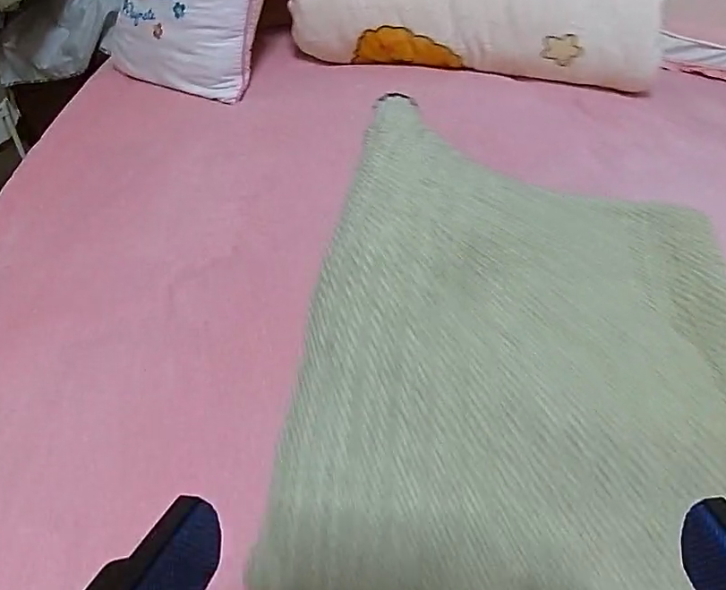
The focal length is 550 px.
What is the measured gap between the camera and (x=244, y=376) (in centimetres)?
50.7

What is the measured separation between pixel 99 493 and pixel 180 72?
67.3cm

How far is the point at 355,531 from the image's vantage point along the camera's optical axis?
0.207 m

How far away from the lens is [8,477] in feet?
1.450

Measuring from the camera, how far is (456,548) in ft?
0.665

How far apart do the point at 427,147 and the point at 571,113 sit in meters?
0.560

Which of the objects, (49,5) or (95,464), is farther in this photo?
(49,5)

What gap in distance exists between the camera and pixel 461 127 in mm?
749

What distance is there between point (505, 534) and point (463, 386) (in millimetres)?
66

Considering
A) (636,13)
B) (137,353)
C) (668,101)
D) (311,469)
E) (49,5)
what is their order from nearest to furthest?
1. (311,469)
2. (137,353)
3. (636,13)
4. (668,101)
5. (49,5)

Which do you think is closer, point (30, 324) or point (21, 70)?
point (30, 324)

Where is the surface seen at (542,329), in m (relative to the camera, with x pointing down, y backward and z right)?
(0.016, -0.254, 0.085)

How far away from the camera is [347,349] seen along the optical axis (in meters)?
0.242

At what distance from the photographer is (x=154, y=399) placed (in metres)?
0.494

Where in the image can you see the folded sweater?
(508, 385)

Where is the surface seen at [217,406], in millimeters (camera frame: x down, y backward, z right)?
(99, -487, -134)

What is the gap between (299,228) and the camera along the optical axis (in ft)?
2.067

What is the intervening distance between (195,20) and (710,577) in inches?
35.75
